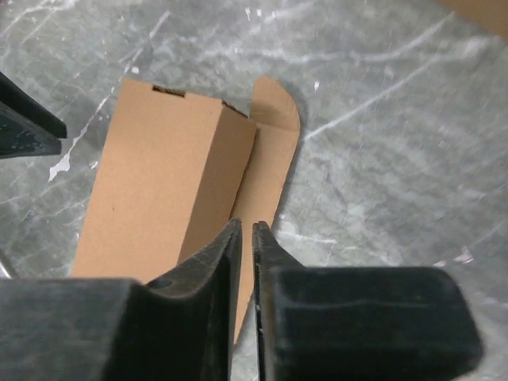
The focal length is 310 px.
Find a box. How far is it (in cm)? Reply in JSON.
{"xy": [187, 164], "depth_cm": 21.9}
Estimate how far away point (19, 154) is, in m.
0.228
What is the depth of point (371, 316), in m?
0.031
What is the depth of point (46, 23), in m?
0.341
